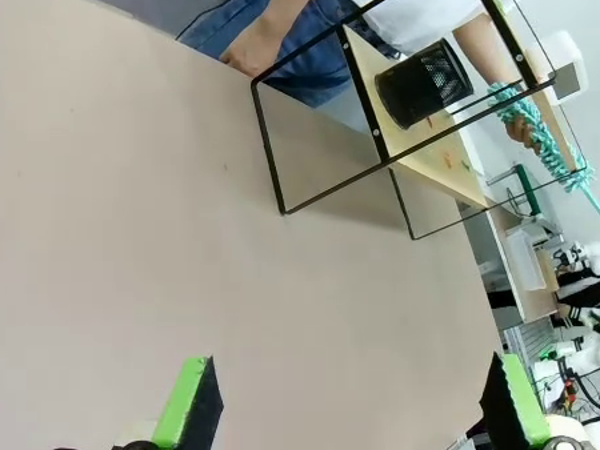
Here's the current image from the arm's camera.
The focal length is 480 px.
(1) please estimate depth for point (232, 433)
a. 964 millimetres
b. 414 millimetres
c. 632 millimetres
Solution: b
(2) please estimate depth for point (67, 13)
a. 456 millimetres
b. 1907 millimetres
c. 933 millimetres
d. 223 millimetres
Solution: a
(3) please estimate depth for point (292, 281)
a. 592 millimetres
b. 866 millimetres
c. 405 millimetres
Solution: a
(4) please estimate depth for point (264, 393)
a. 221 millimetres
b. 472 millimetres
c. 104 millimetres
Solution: b
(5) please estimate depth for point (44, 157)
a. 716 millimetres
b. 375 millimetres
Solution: b
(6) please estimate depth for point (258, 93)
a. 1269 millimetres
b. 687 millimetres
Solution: b
